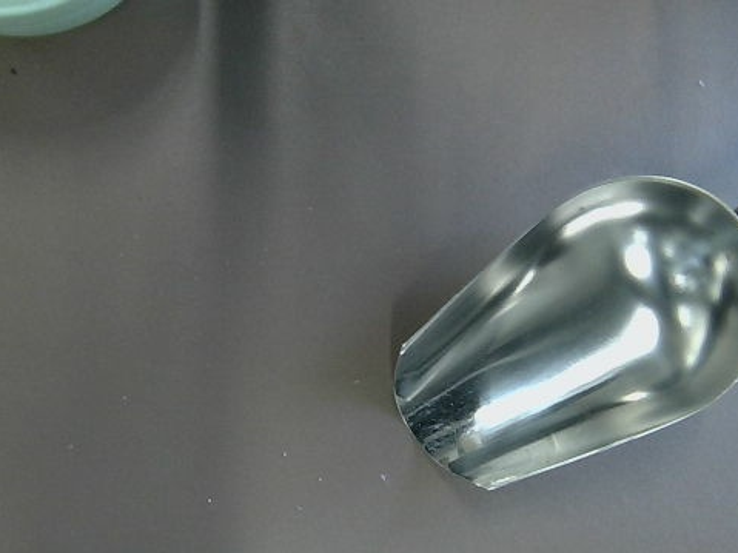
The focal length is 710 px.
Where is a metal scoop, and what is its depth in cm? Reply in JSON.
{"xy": [613, 322], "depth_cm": 28.9}
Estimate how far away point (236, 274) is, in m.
0.307
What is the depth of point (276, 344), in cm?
30.7
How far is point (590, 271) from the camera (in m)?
0.286
